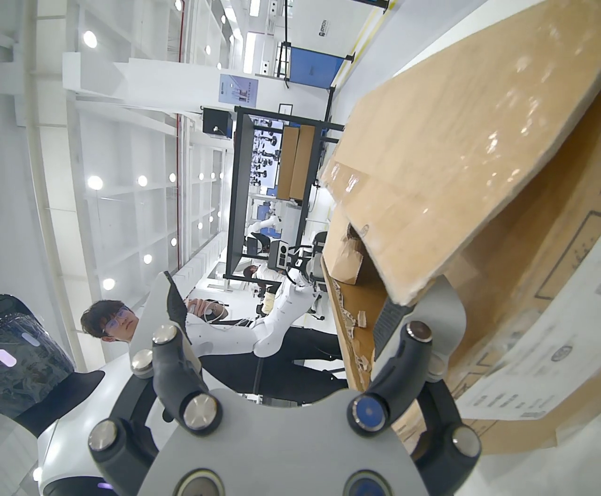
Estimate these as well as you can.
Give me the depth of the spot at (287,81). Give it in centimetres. I'd estimate 375.8 centimetres.
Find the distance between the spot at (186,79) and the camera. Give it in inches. 147.4 inches.
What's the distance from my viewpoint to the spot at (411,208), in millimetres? Its depth is about 111 millimetres.
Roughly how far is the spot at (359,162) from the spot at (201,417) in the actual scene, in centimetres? I get 20.3 centimetres.
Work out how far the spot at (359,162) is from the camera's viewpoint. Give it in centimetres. Somewhere near 20.0 centimetres.
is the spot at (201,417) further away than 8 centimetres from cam no
